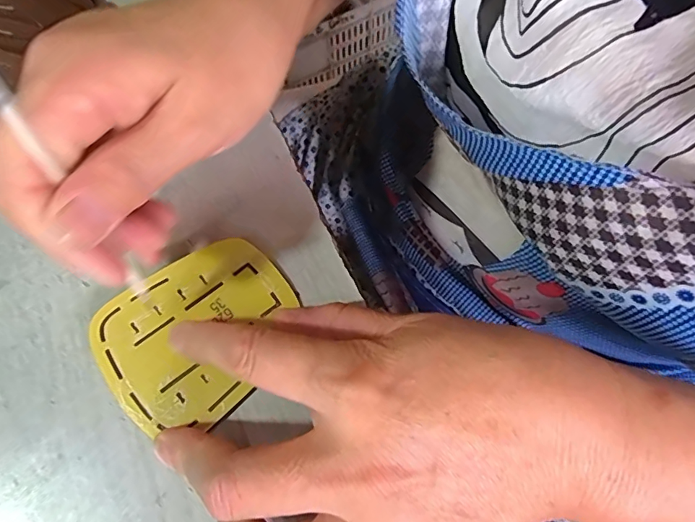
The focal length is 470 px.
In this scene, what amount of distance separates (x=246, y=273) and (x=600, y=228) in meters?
0.147

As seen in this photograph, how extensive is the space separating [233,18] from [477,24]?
3.69 inches

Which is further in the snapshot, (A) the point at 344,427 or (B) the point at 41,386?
(B) the point at 41,386

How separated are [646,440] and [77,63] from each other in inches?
8.22

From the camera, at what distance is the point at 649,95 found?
140 mm

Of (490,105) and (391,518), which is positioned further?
(490,105)

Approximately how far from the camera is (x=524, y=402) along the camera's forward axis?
0.149 metres

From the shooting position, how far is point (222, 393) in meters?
0.196

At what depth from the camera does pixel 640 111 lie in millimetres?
140

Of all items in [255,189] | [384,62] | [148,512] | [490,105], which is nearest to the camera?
[148,512]

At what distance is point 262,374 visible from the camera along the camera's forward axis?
0.527 ft

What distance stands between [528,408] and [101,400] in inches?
6.67

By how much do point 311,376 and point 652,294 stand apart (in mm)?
128

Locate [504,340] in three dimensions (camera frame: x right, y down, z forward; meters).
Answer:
(0.054, 0.027, 0.161)

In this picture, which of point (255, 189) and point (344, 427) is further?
point (255, 189)

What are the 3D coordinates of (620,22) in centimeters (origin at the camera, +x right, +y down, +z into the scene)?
(8.5, -7.4, 14.6)

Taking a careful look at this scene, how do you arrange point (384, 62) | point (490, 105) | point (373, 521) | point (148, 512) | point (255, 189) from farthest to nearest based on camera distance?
point (384, 62) → point (255, 189) → point (490, 105) → point (148, 512) → point (373, 521)

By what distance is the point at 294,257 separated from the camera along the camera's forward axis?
220 mm

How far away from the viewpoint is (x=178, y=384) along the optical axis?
0.197 m

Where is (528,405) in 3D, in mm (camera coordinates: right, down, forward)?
(57, 46, 148)

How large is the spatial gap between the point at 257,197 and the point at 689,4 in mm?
180

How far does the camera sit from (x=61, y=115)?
14.0cm

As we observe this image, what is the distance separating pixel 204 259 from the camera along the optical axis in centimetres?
21.5
